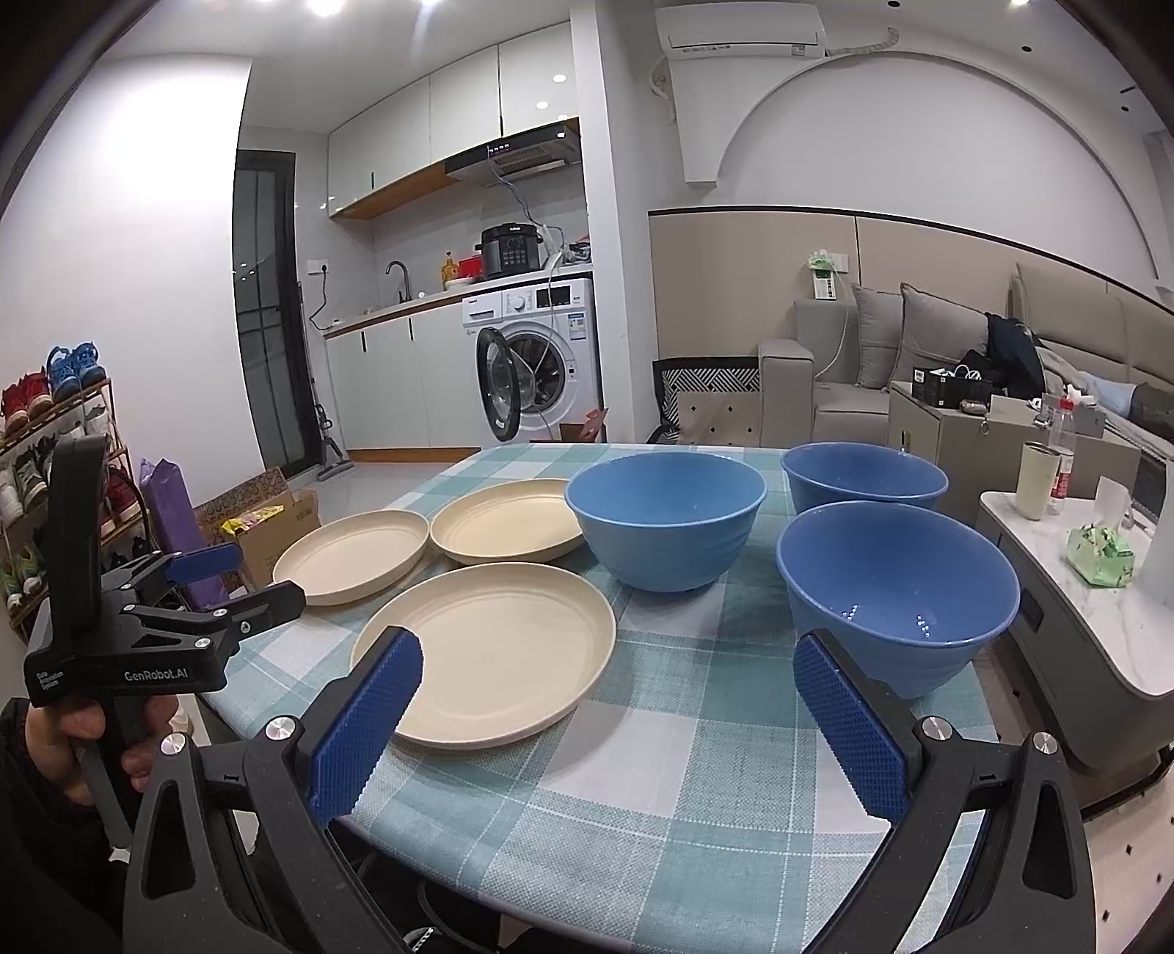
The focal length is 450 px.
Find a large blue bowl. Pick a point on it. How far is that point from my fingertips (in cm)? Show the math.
Where the fingertips would meet: at (612, 631), depth ≈ 12.9 cm
Large blue bowl: at (706, 505), depth ≈ 42.1 cm
Forward = object depth - fingertip depth = 42.1 - 12.9 = 29.2 cm
Right of the fingertips ≈ 9.2 cm
Down from the fingertips ≈ -3.9 cm
Total distance = sqrt(forward^2 + right^2 + down^2) = sqrt(29.2^2 + 9.2^2 + (-3.9)^2) = 30.9 cm
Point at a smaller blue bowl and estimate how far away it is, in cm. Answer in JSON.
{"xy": [874, 461], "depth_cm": 42.6}
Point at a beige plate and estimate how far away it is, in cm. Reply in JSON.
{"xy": [515, 641], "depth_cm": 32.7}
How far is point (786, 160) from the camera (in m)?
1.591
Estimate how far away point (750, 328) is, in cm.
201.6
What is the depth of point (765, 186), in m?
1.694
